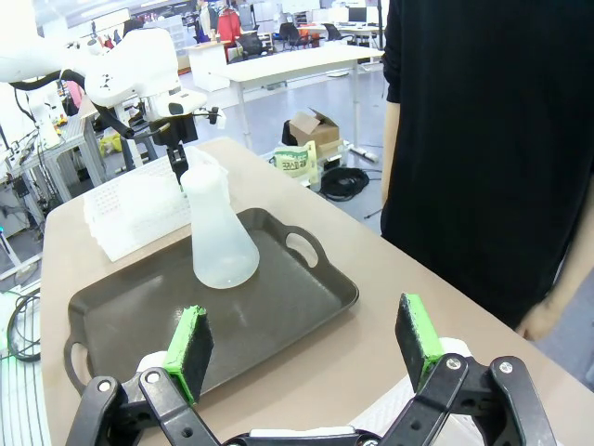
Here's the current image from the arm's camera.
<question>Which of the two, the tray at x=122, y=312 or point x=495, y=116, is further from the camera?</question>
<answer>I think the tray at x=122, y=312.</answer>
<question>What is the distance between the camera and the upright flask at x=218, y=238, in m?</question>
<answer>Looks like 0.443 m.</answer>
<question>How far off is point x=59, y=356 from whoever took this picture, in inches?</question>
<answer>Depth: 15.8 in.</answer>
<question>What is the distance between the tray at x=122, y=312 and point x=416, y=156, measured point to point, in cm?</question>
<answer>Roughly 53.0 cm.</answer>
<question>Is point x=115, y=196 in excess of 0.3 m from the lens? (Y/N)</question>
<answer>Y</answer>
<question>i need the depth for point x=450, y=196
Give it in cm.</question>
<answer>47.9 cm, roughly.</answer>
